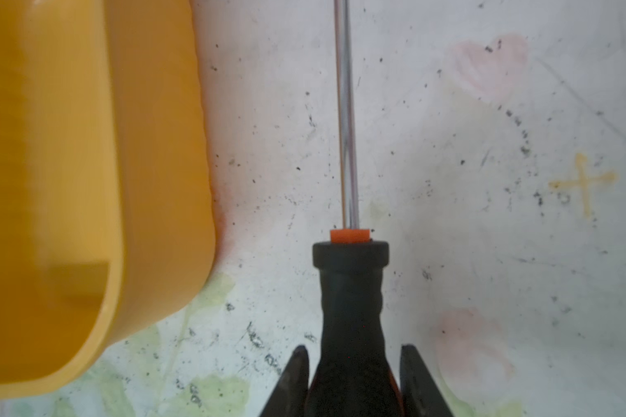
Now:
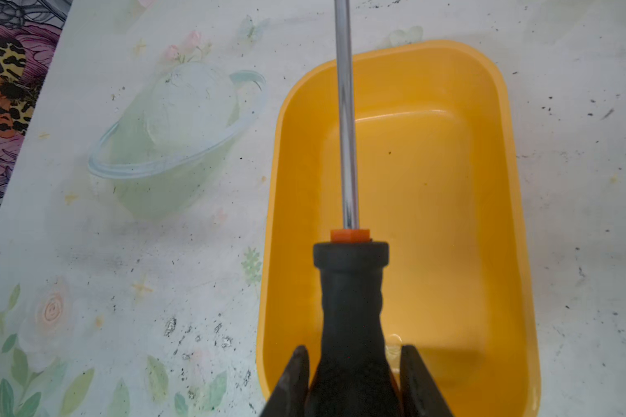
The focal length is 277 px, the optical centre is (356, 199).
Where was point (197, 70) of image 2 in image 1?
out of view
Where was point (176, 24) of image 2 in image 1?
out of view
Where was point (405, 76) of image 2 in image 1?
out of view
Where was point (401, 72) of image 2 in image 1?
out of view
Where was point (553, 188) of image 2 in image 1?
[281, 22]
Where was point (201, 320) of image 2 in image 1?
out of view
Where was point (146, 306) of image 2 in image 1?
out of view
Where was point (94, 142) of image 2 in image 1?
out of view
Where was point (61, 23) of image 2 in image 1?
out of view
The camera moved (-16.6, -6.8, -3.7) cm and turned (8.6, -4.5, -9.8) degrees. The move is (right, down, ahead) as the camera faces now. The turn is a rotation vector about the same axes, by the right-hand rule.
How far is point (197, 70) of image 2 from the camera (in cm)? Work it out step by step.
Same point in image 1: out of view, so can't triangulate
Depth by eye ≈ 35.5 cm
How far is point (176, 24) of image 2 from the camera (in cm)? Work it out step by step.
Same point in image 1: out of view, so can't triangulate
Depth by eye ≈ 38.8 cm
